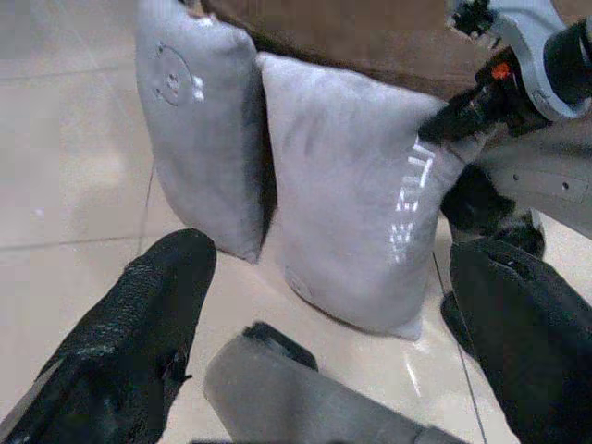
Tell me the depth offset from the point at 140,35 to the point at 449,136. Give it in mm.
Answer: Looks like -141 mm.
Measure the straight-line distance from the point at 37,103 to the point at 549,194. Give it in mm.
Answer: Roughly 1055 mm in a straight line.
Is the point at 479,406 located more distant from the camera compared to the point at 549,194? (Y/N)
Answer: Y
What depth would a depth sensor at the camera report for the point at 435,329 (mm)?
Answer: Roughly 599 mm.
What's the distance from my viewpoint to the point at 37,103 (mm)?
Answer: Looks like 894 mm.
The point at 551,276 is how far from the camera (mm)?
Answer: Around 75 mm.
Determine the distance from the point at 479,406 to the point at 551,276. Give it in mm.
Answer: Roughly 581 mm in a straight line.
